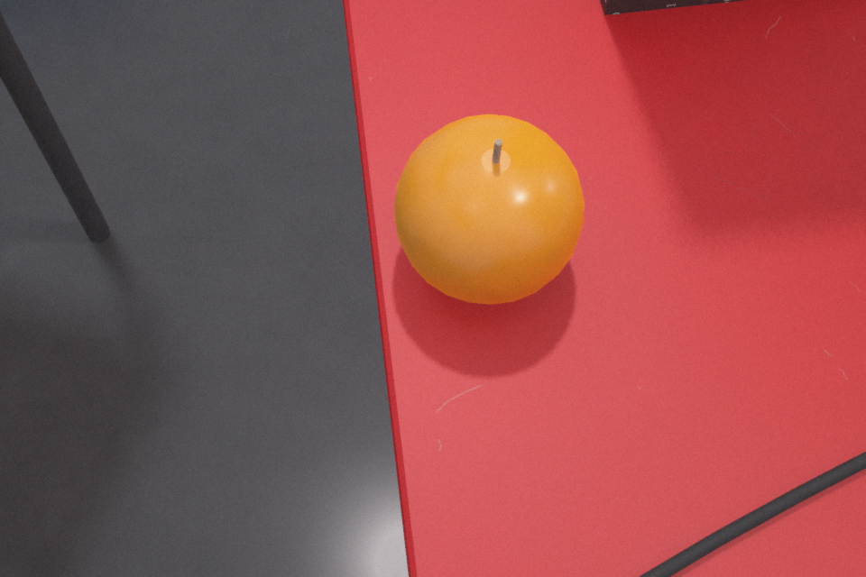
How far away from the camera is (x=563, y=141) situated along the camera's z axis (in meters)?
0.404

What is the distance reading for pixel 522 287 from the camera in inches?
13.27

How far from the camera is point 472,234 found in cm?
32.3

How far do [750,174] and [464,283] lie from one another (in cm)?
13.9

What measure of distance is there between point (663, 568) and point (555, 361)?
7.9 centimetres

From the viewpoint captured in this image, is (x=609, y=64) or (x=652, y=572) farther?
(x=609, y=64)

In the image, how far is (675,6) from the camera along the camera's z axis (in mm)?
435

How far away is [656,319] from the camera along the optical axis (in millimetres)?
369

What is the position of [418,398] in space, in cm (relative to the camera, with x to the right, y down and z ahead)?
(-0.5, 3.8, 35.2)

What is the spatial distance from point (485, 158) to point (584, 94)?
10.6 centimetres

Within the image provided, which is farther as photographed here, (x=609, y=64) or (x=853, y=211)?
(x=609, y=64)

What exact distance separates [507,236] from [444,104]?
0.107m

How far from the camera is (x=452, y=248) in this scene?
32.6 cm

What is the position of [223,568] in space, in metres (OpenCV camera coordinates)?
(-0.223, 0.298, 1.080)

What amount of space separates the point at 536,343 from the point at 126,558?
33.44 inches

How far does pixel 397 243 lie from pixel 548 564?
12.9 centimetres

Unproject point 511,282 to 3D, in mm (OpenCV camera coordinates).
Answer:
(26, -2, 333)

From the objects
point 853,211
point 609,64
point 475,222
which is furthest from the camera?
point 609,64

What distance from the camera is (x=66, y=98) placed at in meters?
1.354

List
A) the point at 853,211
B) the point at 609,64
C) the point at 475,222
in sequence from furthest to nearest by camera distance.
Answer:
the point at 609,64
the point at 853,211
the point at 475,222

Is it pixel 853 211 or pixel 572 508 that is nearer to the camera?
pixel 572 508

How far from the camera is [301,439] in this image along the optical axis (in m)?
1.148

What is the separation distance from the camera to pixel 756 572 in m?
0.328
